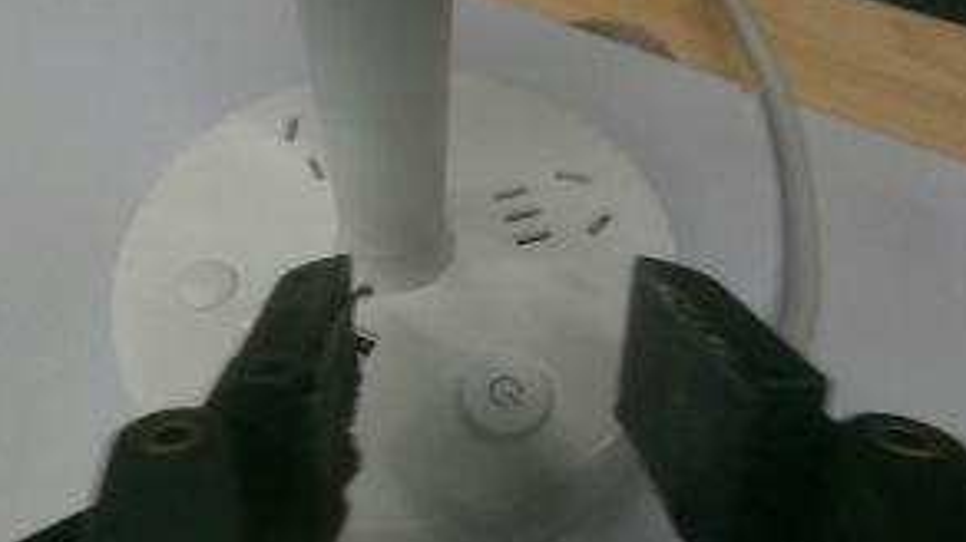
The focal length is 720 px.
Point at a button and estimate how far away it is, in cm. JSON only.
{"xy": [504, 391], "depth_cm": 12.8}
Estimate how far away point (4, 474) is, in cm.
15.3
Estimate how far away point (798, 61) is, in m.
0.26
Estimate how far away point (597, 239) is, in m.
0.15
